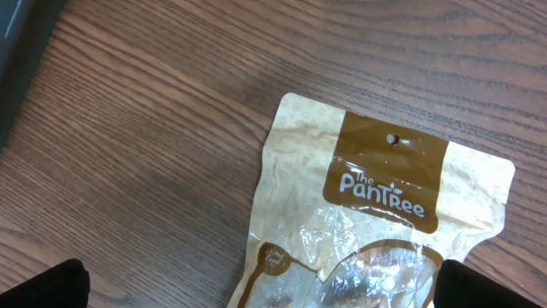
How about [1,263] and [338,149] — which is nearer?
[338,149]

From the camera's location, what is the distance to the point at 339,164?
0.21 meters

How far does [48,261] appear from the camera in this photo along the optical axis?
23.9 cm

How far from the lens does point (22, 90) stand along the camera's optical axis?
23.4 centimetres

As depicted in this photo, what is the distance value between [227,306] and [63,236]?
135 mm

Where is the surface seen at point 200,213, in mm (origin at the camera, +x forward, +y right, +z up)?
(232, -53, -42)

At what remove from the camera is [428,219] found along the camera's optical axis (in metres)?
0.20

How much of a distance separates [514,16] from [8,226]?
389mm

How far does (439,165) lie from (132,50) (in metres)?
0.23

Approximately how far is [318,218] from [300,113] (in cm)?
7.1

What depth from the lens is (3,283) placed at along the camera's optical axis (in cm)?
24.1

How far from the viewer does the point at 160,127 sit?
0.23m

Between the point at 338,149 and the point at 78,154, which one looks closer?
the point at 338,149

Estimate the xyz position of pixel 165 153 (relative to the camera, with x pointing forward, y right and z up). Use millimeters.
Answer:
(233, -78, 0)

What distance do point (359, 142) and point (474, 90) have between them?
3.29 inches

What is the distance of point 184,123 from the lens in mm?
232

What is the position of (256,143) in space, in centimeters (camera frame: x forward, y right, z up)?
(22.9, -1.2, 0.7)

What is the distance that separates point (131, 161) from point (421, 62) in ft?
0.70

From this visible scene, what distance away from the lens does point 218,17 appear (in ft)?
0.76

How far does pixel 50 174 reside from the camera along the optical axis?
0.781 feet
